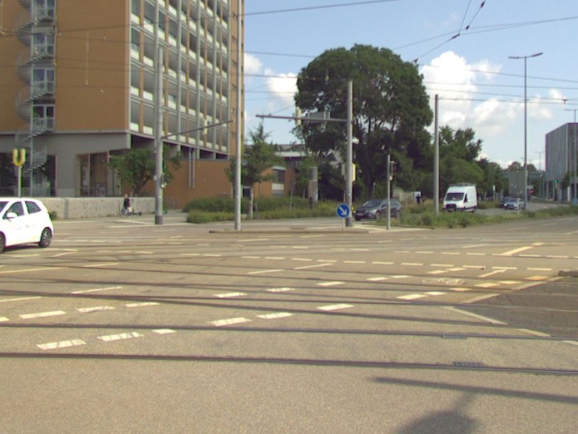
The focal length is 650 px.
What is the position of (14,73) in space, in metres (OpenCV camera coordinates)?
(-27.47, -13.94, 64.75)

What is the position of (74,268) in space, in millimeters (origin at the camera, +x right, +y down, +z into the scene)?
(-4643, 1083, 14222)

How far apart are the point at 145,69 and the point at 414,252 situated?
176ft

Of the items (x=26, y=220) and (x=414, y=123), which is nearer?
(x=26, y=220)

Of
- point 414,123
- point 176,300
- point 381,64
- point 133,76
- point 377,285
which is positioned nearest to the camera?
point 176,300

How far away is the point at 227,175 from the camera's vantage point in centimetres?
6571

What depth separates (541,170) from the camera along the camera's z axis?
46.3 meters

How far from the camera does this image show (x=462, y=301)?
9608 millimetres

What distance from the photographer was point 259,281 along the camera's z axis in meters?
12.0

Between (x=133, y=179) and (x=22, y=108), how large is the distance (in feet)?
48.2

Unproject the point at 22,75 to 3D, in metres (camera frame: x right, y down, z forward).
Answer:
(-26.58, -13.72, 64.57)

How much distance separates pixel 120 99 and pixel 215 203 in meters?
14.4

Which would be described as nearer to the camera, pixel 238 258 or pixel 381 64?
pixel 238 258

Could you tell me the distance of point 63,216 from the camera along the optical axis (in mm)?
18422

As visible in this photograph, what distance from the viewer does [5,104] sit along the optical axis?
213 ft

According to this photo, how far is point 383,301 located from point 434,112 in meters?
67.3

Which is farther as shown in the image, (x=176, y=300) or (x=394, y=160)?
(x=394, y=160)

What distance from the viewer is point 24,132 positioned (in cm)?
6469

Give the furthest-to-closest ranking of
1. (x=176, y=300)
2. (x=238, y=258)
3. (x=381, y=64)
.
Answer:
(x=381, y=64) → (x=238, y=258) → (x=176, y=300)

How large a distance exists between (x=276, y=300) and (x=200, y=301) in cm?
113

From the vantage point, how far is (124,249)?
19.5 metres

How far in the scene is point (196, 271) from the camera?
13.5 m

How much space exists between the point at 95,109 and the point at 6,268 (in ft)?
169
